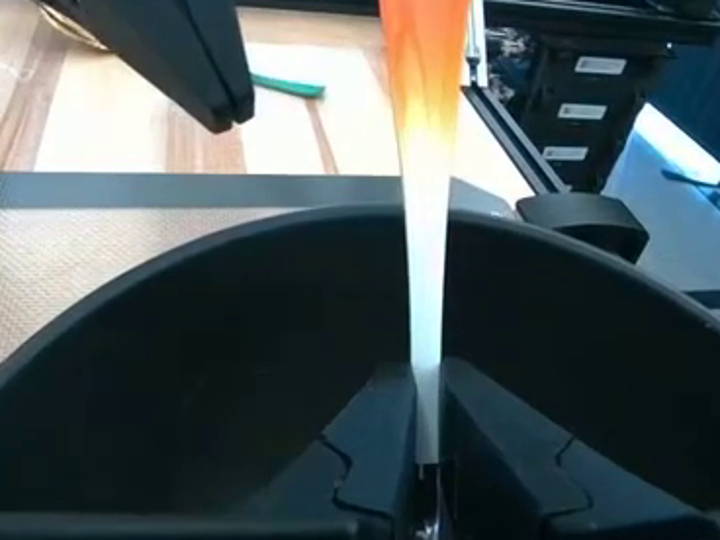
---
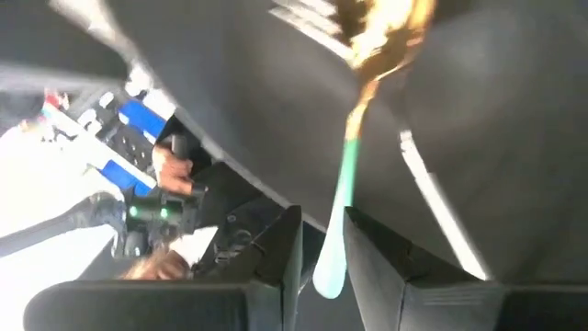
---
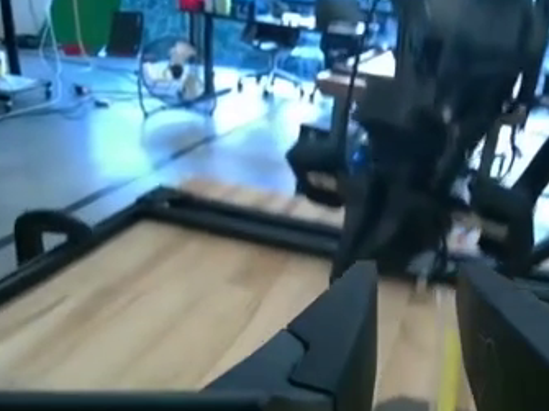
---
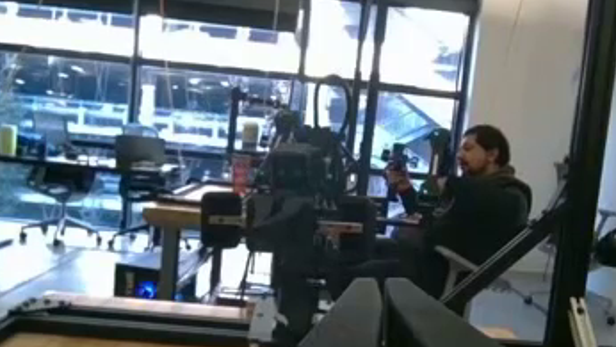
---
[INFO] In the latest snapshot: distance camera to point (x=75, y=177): 458cm
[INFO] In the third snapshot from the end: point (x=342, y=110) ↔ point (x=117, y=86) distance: 10cm
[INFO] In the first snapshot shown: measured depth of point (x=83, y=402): 13cm
